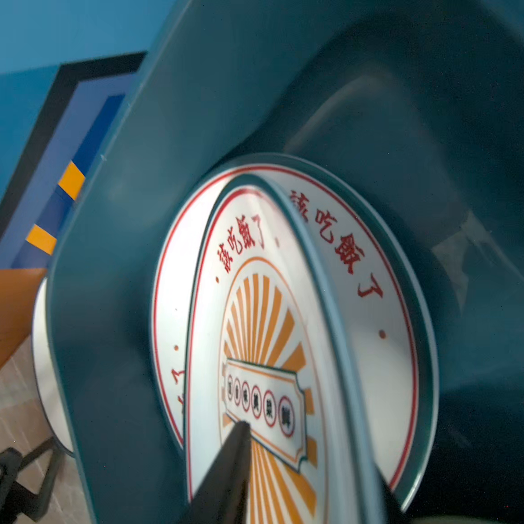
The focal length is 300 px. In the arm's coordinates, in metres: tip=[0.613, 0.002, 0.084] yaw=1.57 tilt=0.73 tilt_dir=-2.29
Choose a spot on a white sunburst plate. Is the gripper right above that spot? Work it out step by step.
White sunburst plate: at (379, 294)
Going straight down, the gripper lands at: (295, 438)
Gap right in the image ≈ 0.013 m
Gap up in the image ≈ 0.040 m
Image right, in the arm's axes = (cos(yaw), sin(yaw)) = (cos(1.57), sin(1.57)) = (0.001, 1.000)
Image up, in the arm's axes = (-sin(yaw), cos(yaw)) = (-1.000, 0.001)
Move = gap right · image right + gap up · image up = 0.013 · (0.001, 1.000) + 0.040 · (-1.000, 0.001) = (-0.040, 0.013) m
Target = tip + move = (0.613, 0.002) + (-0.040, 0.013) = (0.573, 0.015) m
Distance to move = √((-0.040)² + 0.013²) = 0.042 m
Lined up (within 0.02 m)? 0.042 ≥ 0.02, so no
